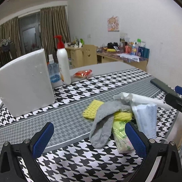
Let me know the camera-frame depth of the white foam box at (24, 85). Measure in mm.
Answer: 176 millimeters
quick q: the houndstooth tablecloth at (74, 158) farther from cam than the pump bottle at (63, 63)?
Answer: no
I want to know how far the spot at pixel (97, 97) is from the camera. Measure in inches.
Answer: 10.9 inches
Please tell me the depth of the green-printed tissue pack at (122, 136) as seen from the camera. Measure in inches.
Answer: 5.4 inches
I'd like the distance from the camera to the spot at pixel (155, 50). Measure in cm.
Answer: 80.4 centimeters
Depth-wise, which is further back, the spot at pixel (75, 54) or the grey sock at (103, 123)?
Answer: the spot at pixel (75, 54)
